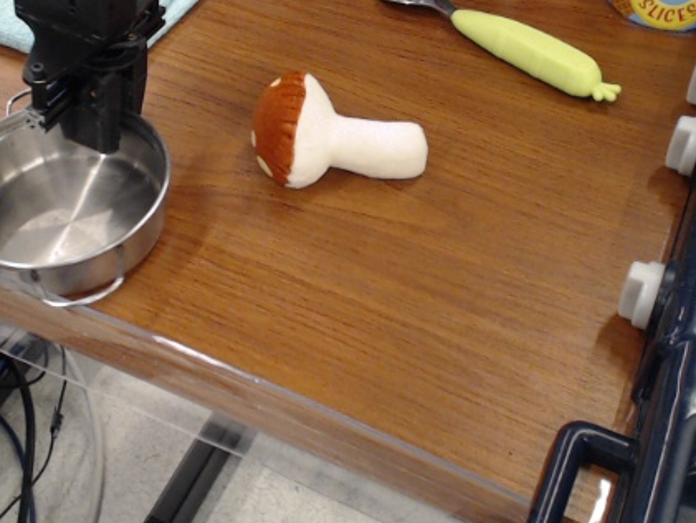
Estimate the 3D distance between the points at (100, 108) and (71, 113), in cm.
2.8
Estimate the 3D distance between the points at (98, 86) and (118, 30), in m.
0.026
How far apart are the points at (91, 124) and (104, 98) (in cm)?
2.6
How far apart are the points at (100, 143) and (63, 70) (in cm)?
5.6
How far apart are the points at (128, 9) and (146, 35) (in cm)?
2.6
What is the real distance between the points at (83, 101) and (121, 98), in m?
0.035
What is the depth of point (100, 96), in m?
0.438
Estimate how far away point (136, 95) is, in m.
0.472
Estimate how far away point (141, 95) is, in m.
0.478
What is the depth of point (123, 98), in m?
0.475
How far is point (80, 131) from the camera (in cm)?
46.9
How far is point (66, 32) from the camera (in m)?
0.430
